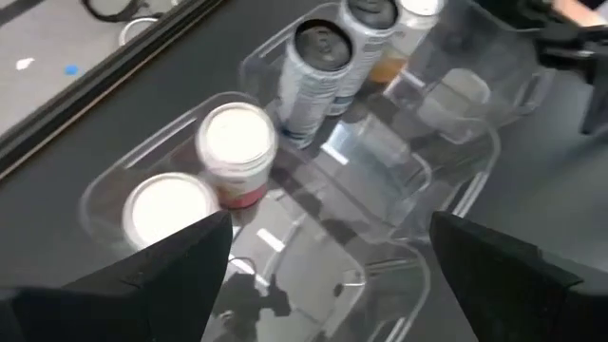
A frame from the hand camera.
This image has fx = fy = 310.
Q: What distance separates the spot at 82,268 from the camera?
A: Its depth is about 303 millimetres.
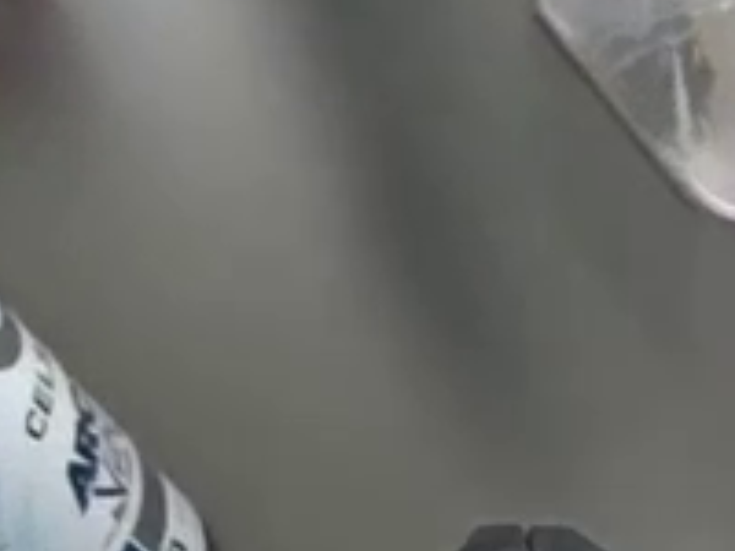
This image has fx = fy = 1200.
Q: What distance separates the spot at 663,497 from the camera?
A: Its depth is about 308 millimetres.
